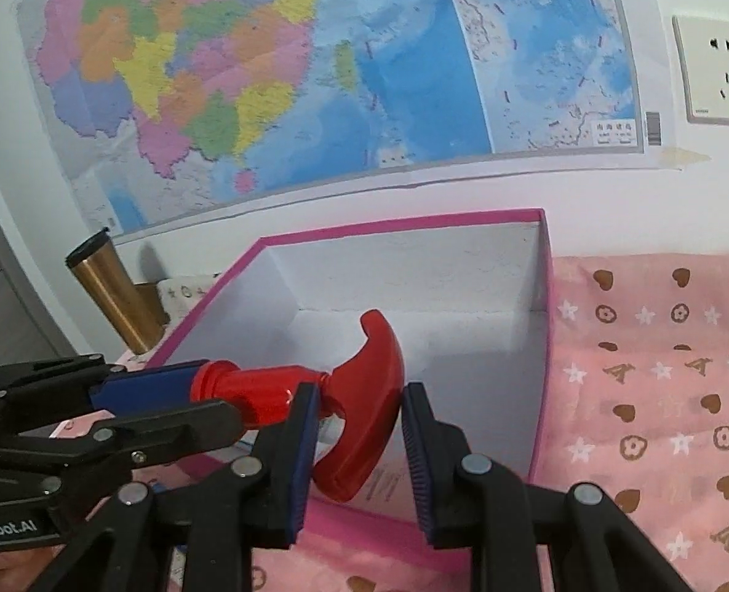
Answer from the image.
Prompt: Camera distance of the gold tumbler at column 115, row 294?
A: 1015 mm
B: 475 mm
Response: B: 475 mm

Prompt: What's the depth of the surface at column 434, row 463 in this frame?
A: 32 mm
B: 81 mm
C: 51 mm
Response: B: 81 mm

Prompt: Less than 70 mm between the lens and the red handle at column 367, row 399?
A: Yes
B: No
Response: B: No

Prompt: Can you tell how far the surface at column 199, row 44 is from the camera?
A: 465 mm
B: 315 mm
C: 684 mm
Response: B: 315 mm

